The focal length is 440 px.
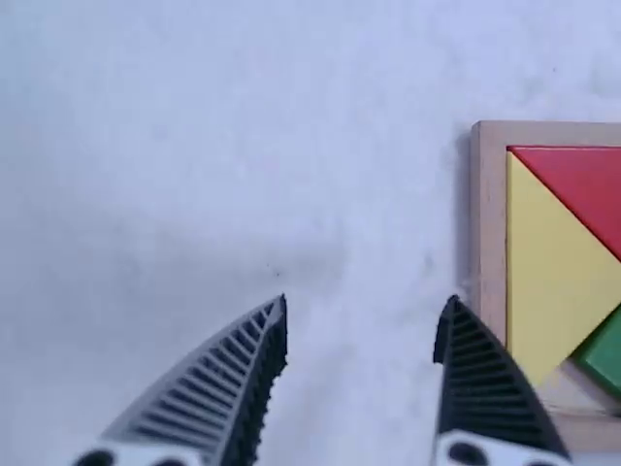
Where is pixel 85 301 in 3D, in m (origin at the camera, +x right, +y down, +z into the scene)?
(-0.076, 0.026, 0.157)

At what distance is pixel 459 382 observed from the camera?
0.098 metres

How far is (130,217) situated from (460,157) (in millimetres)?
120

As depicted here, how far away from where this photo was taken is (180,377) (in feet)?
0.321

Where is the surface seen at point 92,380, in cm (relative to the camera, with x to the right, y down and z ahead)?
(-7.3, 5.4, 15.6)

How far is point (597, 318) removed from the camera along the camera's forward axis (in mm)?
152

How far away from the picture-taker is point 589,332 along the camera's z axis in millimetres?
152

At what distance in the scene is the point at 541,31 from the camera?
163 millimetres

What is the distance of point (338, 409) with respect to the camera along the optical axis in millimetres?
157

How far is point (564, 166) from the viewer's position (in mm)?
153

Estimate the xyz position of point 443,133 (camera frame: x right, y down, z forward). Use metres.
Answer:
(0.052, -0.034, 0.161)

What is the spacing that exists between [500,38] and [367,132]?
60 millimetres

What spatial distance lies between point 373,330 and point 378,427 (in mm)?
34

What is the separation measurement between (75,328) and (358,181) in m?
0.113

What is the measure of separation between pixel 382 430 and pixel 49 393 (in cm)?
11.8

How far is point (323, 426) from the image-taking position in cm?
15.6

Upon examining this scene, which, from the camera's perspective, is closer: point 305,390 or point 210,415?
point 210,415

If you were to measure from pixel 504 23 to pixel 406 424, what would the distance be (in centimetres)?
14.9

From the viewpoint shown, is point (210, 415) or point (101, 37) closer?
point (210, 415)

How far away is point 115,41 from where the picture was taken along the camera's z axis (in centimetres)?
16.0
